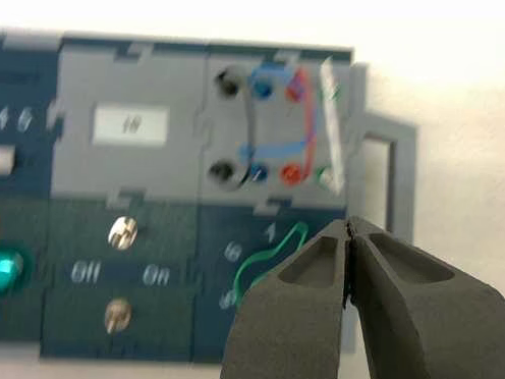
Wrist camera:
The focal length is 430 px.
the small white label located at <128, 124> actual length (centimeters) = 4.9
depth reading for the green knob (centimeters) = 28.0
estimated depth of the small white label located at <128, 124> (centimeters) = 29.6
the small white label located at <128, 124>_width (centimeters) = 2.7
